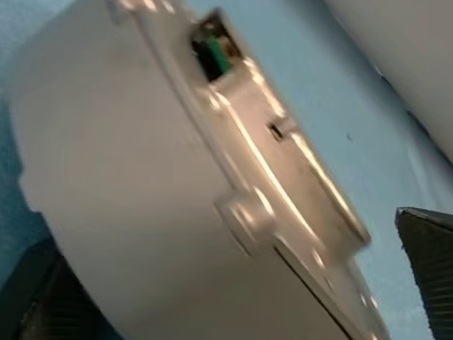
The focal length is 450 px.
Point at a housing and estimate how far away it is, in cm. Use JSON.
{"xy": [129, 210], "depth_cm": 6.9}
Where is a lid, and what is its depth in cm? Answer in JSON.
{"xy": [301, 164], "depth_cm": 7.9}
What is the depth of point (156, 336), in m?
0.073
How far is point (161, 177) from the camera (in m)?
0.069
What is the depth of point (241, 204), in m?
0.066
